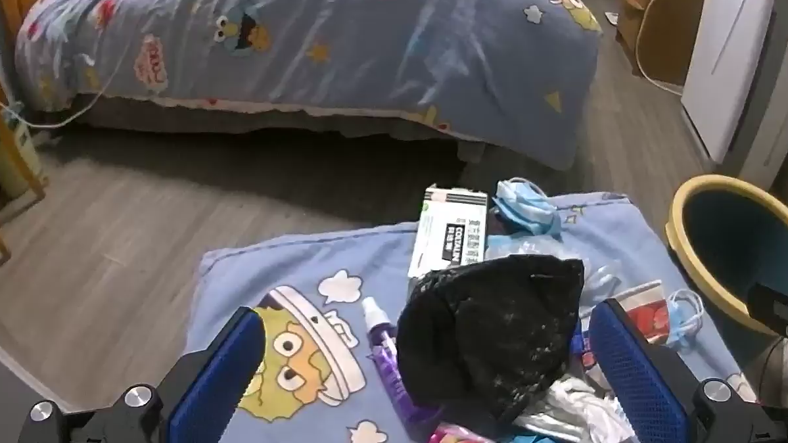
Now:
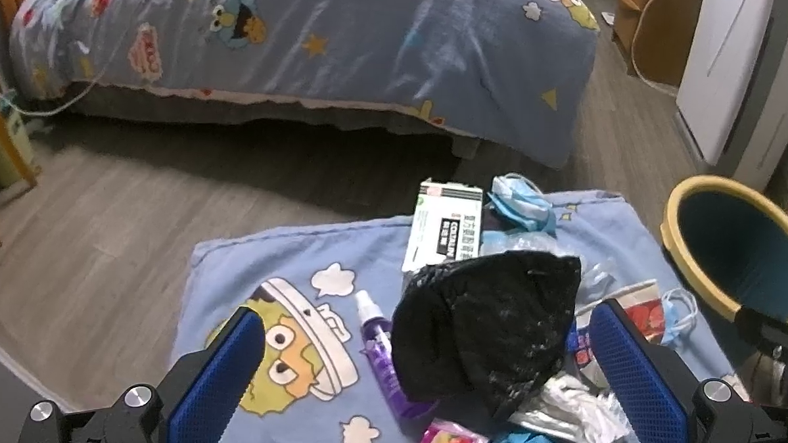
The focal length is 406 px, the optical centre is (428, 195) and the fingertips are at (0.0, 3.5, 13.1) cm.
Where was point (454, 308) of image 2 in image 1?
[458, 313]
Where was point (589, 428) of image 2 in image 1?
[594, 430]
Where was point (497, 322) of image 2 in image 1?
[501, 326]
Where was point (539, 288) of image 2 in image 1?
[543, 292]
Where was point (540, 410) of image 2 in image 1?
[545, 413]
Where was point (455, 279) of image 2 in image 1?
[458, 284]
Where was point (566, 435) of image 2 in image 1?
[572, 437]
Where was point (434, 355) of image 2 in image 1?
[436, 358]
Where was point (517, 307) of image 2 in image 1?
[521, 310]
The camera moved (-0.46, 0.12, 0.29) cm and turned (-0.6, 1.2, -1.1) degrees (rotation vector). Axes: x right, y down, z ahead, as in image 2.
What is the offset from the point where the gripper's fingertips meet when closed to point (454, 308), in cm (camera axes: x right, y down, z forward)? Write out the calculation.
Match in image 1: (458, 313)
Lens distortion: small
Corrected for the turn = (458, 313) rotated by (0.6, -1.2, 1.1) degrees = (447, 309)
Shift in x = 447 − 454 = -7 px, too small to triangulate
Depth ≈ 27.0 cm
Right of the camera ≈ 1.8 cm
Down from the camera ≈ 7.7 cm
Offset = (right, down, depth) − fingertips = (1.8, 7.7, 27.0) − (0.0, 3.5, 13.1) = (1.8, 4.2, 13.9) cm
Is that point where the fingertips would close? no
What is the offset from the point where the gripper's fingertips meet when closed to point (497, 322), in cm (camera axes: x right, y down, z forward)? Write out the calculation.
Match in image 1: (501, 326)
Lens distortion: small
Corrected for the turn = (501, 326) rotated by (0.6, -1.2, 1.1) degrees = (490, 322)
Shift in x = 490 − 497 = -7 px, too small to triangulate
Depth ≈ 27.6 cm
Right of the camera ≈ 4.9 cm
Down from the camera ≈ 9.0 cm
Offset = (right, down, depth) − fingertips = (4.9, 9.0, 27.6) − (0.0, 3.5, 13.1) = (4.9, 5.5, 14.5) cm
Is that point where the fingertips would close? no
